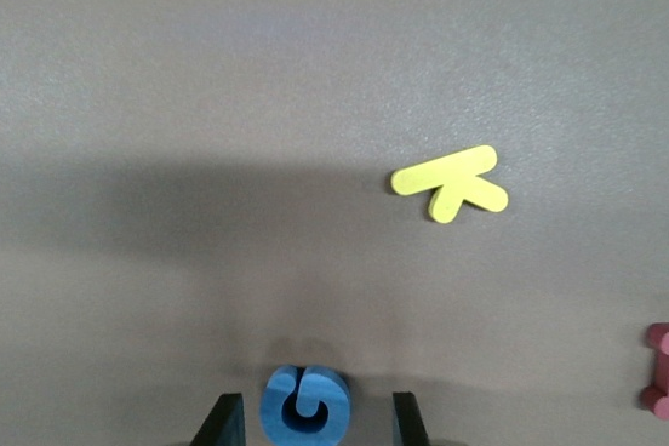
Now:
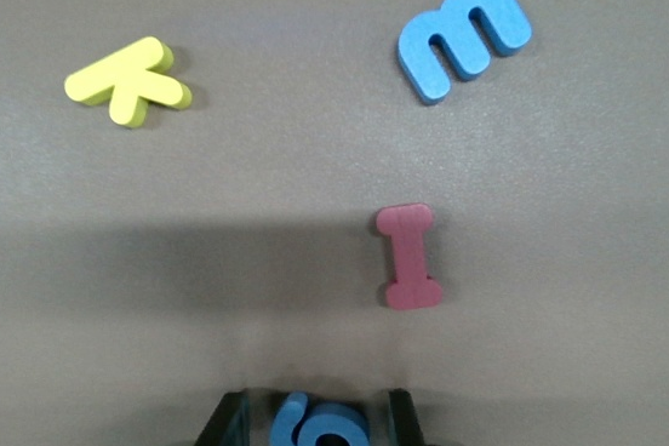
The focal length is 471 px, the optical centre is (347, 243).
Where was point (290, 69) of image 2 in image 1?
[599, 189]
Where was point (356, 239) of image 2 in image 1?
[625, 347]
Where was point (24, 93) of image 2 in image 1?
[338, 174]
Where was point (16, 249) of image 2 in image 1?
[303, 317]
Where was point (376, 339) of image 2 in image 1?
[621, 434]
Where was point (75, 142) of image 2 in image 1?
[381, 227]
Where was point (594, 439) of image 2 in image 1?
out of view
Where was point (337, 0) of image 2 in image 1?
[656, 132]
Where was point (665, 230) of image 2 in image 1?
out of view
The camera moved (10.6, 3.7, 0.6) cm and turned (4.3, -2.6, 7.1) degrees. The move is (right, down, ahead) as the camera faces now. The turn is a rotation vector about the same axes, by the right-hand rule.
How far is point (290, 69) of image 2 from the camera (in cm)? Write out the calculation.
Match in image 1: (599, 189)
Lens distortion: small
Without the rotation = (599, 189) rotated by (-4.3, 2.6, -7.1) degrees = (618, 191)
Disparity in x = 618 - 290 = 328 px
Pixels from centre = 618 - 347 = 271 px
Depth = (focal length · move right - pixels from centre · move ahead) / disparity = (471 · 10.6 - 271 · 0.6) / 328 = (4992.6 - 162.6) / 328 = 4830 / 328 = 14.7 cm
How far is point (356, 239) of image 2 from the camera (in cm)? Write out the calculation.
Match in image 1: (625, 347)
Lens distortion: small
Without the rotation = (625, 347) rotated by (-4.3, 2.6, -7.1) degrees = (673, 350)
Disparity in x = 673 - 356 = 317 px
Pixels from centre = 673 - 347 = 326 px
Depth = (focal length · move right - pixels from centre · move ahead) / disparity = (471 · 10.6 - 326 · 0.6) / 317 = (4992.6 - 195.6) / 317 = 4797 / 317 = 15.1 cm
